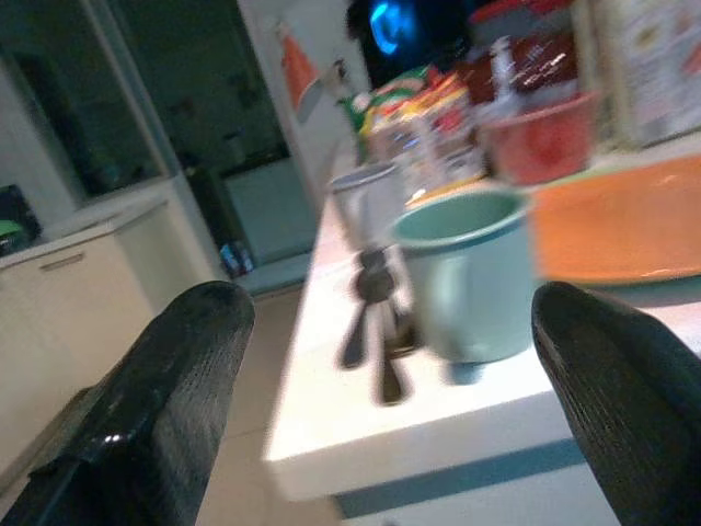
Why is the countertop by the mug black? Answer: The countertop by the mug isn't black; it's white.
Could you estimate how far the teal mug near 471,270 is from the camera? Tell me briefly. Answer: The range from the camera to the teal mug near 471,270 is 232 millimetres.
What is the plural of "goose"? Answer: The plural of "goose" is "geese".
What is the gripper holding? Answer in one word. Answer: Nothing
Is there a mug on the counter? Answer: Yes, there is a mug on the counter.
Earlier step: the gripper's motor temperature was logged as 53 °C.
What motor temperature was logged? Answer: The logged motor temperature was 53 °C.
